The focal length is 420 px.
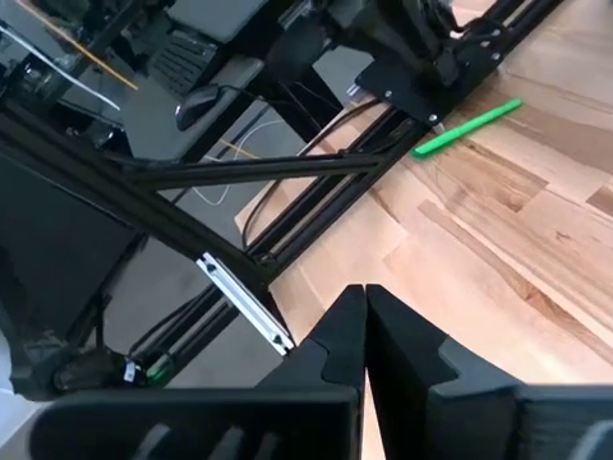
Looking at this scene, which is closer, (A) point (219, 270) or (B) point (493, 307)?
(B) point (493, 307)

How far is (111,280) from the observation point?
2.956 meters

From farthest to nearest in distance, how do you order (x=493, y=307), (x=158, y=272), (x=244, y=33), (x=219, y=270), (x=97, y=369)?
(x=158, y=272), (x=244, y=33), (x=97, y=369), (x=219, y=270), (x=493, y=307)

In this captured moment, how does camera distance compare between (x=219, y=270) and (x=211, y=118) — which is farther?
(x=211, y=118)

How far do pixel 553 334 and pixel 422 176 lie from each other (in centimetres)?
24.0

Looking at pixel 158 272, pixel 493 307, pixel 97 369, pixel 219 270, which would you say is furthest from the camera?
pixel 158 272

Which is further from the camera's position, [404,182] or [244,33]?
[244,33]

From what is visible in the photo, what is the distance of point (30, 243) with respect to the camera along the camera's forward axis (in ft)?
8.506

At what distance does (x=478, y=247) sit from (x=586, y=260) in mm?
96

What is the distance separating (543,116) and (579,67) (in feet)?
0.240

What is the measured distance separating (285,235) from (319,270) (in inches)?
3.72

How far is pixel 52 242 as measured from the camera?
8.771 ft

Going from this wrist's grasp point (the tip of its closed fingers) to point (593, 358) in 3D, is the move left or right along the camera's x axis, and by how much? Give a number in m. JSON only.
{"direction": "right", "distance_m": 0.202}

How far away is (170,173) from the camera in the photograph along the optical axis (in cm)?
44.4

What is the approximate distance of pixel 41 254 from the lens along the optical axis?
8.630ft

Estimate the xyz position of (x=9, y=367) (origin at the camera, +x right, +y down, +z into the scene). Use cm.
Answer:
(-176.2, 81.7, 252.9)

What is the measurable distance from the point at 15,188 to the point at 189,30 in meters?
2.095

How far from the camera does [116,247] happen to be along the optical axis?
292.5cm

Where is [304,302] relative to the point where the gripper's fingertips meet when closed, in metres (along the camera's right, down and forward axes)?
(-0.018, 0.071, 0.409)

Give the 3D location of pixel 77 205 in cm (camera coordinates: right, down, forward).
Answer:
(-149.2, -16.2, 276.7)

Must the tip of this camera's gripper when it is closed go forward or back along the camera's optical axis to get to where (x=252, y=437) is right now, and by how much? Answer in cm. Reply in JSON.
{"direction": "back", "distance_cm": 7.3}

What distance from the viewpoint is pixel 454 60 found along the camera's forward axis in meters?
0.505

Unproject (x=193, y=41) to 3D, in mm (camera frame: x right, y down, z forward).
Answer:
(-295, -495, 1100)

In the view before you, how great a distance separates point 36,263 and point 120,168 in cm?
265.1

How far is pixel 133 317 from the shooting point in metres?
2.523

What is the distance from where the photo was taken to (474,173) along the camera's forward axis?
459 mm

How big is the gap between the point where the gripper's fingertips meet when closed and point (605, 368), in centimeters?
28.9
